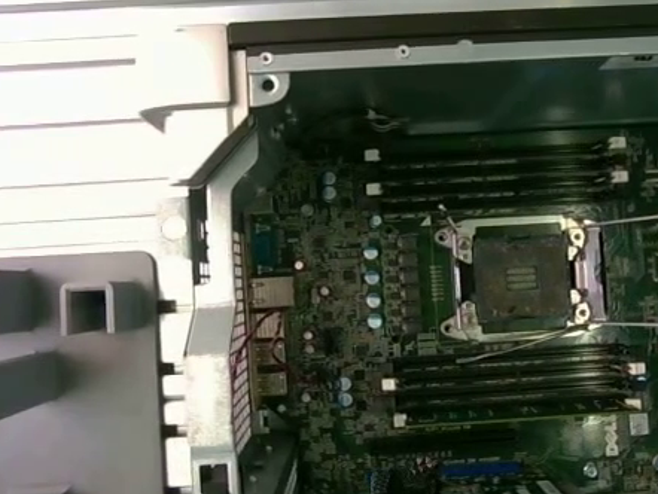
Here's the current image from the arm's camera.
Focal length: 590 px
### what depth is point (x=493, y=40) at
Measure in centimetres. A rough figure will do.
21cm

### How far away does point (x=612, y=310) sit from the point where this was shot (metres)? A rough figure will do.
0.35m

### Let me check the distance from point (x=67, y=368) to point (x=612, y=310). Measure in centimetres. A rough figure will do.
34cm

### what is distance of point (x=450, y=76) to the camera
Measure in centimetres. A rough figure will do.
24cm

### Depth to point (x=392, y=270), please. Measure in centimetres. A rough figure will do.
36cm

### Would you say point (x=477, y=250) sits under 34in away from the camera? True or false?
true

